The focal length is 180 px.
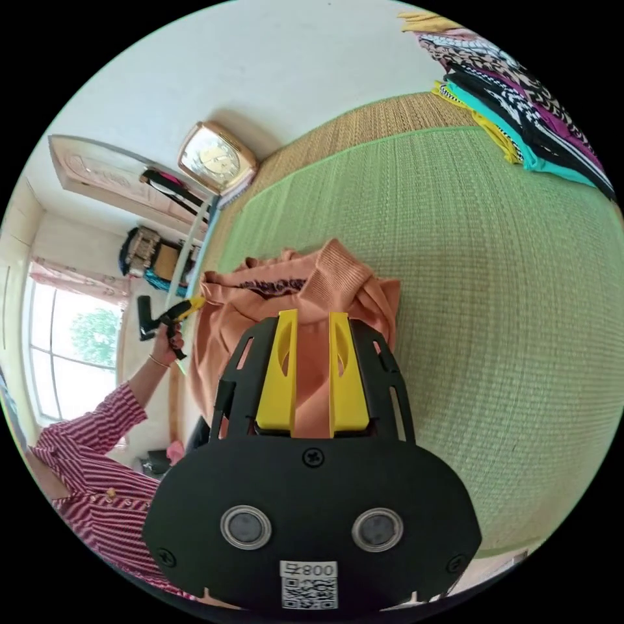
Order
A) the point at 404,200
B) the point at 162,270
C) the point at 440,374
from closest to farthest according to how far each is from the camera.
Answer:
the point at 440,374
the point at 404,200
the point at 162,270

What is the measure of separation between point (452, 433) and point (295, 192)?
20.60 inches

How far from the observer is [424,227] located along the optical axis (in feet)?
0.624

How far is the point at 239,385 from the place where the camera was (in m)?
0.071

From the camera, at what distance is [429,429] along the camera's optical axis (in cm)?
14.2

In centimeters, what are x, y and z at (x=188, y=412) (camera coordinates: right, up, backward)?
(-168.8, -127.2, -193.0)

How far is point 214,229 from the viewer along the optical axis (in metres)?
0.739

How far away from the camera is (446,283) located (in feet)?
0.544

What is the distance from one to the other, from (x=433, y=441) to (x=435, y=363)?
0.083m

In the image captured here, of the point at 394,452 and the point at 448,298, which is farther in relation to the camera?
the point at 448,298

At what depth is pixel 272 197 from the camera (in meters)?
0.440

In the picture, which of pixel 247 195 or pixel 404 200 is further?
pixel 247 195

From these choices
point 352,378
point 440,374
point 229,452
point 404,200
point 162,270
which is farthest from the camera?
point 162,270

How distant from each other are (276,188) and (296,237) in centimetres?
24.8

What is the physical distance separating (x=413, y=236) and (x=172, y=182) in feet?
4.057

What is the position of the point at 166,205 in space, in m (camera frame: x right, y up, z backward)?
(-1.217, 0.949, -1.042)

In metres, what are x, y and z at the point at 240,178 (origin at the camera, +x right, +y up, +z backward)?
(-0.316, 0.616, -0.621)

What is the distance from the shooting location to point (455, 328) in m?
0.153

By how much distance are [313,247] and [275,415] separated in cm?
29.1

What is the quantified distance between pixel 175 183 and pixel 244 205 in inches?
25.34

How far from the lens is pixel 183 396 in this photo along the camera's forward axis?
210.5 centimetres

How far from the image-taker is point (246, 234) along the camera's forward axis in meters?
0.489

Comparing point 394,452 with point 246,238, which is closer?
point 394,452
